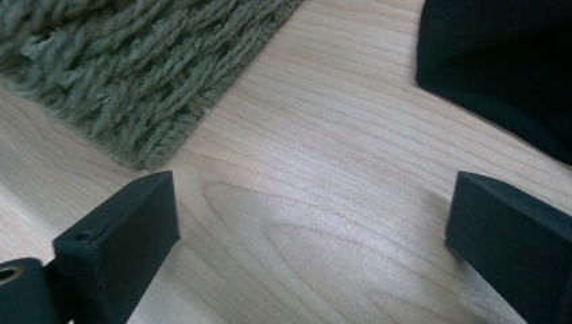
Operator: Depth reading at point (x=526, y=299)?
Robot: 62mm from the camera.
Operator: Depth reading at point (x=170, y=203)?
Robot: 82mm from the camera.
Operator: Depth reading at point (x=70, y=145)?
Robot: 121mm from the camera.
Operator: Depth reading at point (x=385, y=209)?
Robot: 102mm from the camera.
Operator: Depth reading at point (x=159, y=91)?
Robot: 96mm from the camera.
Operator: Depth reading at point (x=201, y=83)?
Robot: 109mm from the camera.
